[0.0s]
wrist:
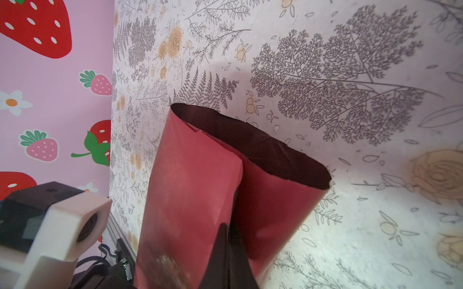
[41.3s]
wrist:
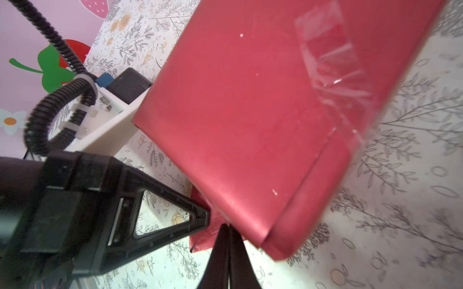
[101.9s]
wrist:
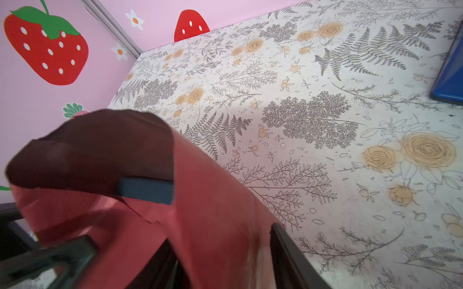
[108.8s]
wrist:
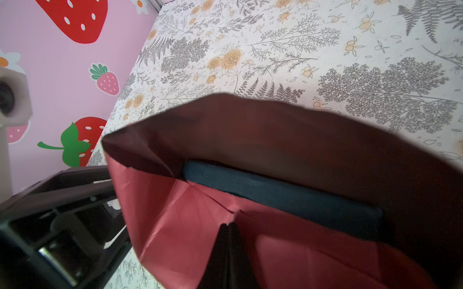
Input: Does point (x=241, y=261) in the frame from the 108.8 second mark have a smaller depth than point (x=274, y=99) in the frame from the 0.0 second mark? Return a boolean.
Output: true
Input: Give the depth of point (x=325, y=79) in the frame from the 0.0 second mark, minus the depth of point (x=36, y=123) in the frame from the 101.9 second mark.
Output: -32.3 cm
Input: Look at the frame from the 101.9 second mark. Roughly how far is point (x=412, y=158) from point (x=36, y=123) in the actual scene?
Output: 79.1 cm
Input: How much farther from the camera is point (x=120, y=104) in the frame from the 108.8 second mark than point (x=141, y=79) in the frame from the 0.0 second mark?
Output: 11.0 cm
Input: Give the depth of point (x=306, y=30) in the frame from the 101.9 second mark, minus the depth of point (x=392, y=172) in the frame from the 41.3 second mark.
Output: 21.4 cm
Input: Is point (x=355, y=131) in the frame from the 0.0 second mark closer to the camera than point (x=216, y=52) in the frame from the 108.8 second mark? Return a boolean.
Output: true
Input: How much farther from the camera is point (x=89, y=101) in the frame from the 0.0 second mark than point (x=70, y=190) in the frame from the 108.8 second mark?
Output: 44.6 cm
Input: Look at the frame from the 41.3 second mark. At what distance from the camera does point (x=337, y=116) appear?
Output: 6.8 cm
